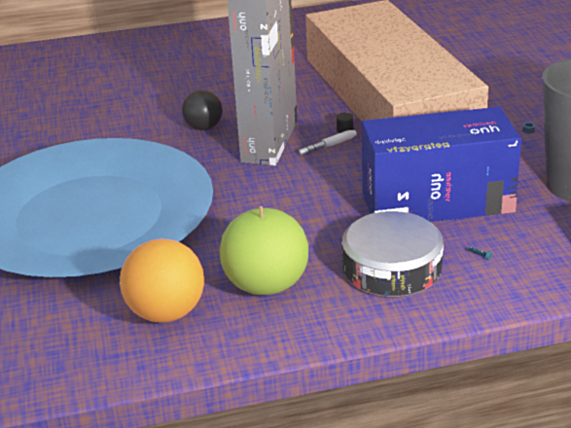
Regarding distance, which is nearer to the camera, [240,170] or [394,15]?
[240,170]

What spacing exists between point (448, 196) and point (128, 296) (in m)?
0.30

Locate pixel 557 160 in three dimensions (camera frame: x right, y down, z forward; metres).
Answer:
(0.250, -0.049, 0.958)

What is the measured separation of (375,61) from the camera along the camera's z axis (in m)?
1.11

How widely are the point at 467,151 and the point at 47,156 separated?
0.42m

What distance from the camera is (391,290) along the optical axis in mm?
860

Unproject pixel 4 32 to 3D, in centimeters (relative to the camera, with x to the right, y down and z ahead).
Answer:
(-35.0, -22.6, 132.2)

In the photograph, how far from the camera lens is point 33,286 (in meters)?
0.91

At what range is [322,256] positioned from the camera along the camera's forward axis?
3.028 feet

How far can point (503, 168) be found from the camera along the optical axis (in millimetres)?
936

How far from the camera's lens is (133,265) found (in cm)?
82.6

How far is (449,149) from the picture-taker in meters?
0.92

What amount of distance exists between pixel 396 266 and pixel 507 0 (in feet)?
2.14

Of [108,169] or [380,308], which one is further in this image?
[108,169]

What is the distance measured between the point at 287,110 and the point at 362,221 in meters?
0.22

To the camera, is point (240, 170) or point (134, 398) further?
point (240, 170)

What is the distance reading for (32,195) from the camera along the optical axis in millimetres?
1022
